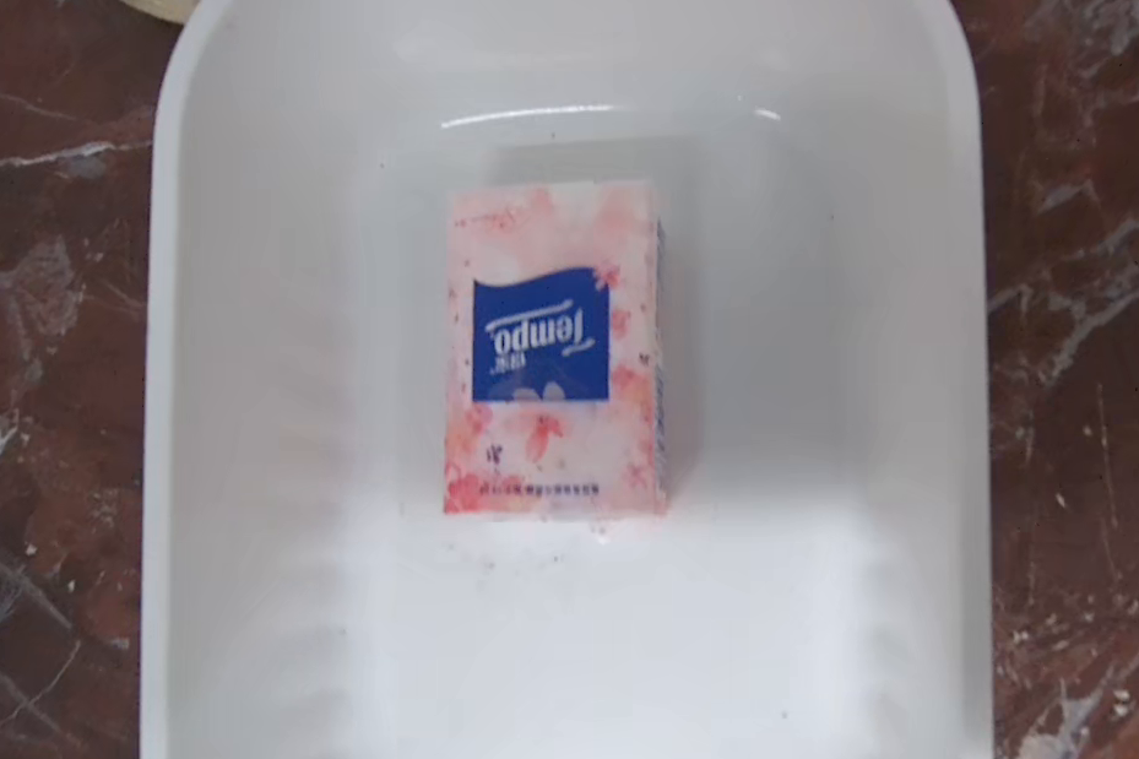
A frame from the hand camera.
Side to side, the width of the pale pink packet seen at column 552, row 449 is about 0.049 m.
Relative to the camera, the pale pink packet seen at column 552, row 449 sits at a depth of 0.193 m.
